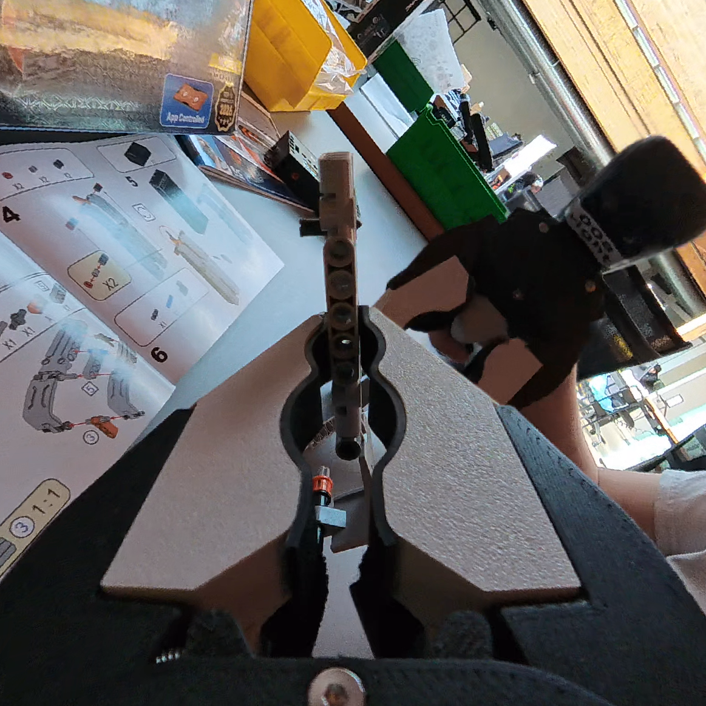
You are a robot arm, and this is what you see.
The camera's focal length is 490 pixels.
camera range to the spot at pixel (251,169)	42.7 cm
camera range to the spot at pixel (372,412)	10.8 cm
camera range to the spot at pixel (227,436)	8.9 cm
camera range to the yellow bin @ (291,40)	51.9 cm
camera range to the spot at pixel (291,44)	52.0 cm
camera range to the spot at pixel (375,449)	27.3 cm
